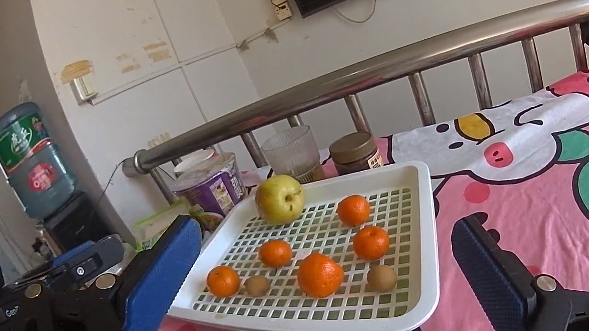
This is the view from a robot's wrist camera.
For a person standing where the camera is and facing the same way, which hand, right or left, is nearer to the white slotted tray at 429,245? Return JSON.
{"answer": "right"}
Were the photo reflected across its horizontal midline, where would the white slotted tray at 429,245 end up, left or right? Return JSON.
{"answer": "right"}
